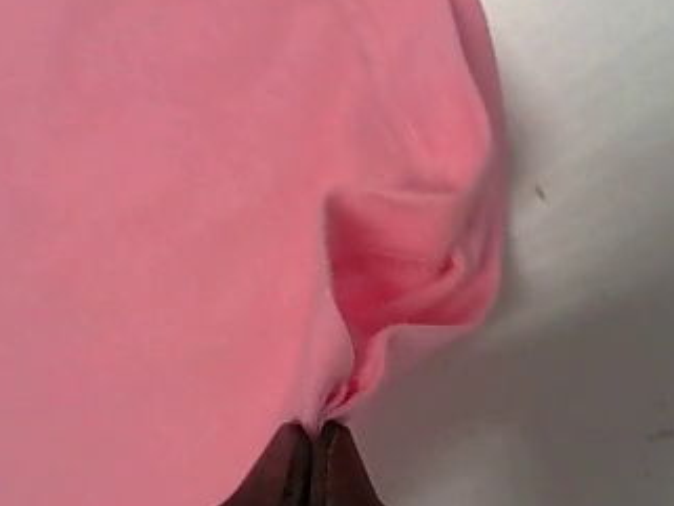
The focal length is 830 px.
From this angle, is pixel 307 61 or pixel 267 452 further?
pixel 307 61

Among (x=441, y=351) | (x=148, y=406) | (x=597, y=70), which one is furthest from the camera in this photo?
(x=148, y=406)

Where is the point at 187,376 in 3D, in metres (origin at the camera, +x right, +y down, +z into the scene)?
(-0.039, 0.032, 0.213)

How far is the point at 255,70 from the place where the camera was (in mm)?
191

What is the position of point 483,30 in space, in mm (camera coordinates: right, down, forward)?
(31, -46, 178)

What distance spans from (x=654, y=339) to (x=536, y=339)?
0.086 feet

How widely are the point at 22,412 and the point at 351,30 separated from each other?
0.452 ft

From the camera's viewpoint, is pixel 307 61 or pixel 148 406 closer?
pixel 307 61

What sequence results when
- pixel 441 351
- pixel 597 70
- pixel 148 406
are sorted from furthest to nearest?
pixel 148 406 → pixel 441 351 → pixel 597 70

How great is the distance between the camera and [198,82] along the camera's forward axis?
0.195 metres

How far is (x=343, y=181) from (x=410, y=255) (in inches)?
0.90

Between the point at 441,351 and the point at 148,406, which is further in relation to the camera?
the point at 148,406

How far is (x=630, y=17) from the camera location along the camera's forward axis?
0.172m

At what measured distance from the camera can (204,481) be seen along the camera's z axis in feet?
0.720

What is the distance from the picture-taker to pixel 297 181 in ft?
0.637

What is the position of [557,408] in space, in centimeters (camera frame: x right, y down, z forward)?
(5.3, 3.7, 19.4)

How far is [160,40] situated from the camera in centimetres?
19.5

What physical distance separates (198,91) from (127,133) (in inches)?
0.84

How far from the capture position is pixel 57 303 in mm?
217

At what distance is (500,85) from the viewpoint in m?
0.181

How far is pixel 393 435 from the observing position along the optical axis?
0.205 meters

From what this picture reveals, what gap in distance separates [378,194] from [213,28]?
52mm

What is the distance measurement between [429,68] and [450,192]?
1.04 inches
